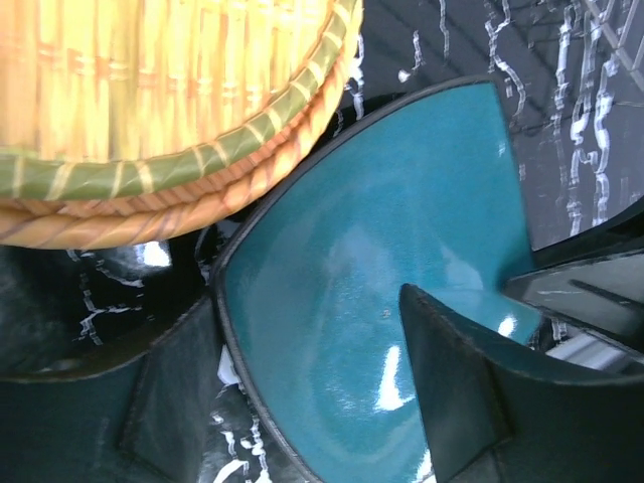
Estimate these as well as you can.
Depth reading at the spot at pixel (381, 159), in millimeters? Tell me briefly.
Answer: Somewhere near 164 mm.
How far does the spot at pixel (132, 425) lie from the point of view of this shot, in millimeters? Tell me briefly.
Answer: Somewhere near 69 mm.
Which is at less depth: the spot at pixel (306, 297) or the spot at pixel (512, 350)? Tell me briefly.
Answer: Closer: the spot at pixel (512, 350)
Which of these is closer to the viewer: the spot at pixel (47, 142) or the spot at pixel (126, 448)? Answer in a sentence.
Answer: The nearer one is the spot at pixel (126, 448).
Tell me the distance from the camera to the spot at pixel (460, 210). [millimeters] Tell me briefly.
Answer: Close to 197 mm.
